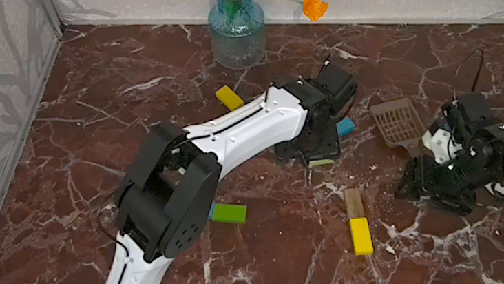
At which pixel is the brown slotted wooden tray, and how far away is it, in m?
(401, 125), 1.052 m
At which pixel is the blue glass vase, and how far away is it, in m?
(237, 26), 1.059 m
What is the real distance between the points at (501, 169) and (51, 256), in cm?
74.5
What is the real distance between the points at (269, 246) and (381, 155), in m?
0.287
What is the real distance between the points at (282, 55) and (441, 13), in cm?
42.3
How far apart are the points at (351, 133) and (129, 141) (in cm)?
45.2
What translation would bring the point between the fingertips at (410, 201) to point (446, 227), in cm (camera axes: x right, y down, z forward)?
7.5, 5.5, 3.6
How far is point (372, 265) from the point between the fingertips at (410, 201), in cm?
12.7
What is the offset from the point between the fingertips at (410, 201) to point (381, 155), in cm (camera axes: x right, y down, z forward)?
-2.1, -5.6, 13.4
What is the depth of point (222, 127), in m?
0.596
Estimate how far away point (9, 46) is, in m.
1.081
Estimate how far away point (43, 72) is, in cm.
120.6
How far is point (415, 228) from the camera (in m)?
0.912
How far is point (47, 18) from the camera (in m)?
1.217
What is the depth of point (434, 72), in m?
1.148
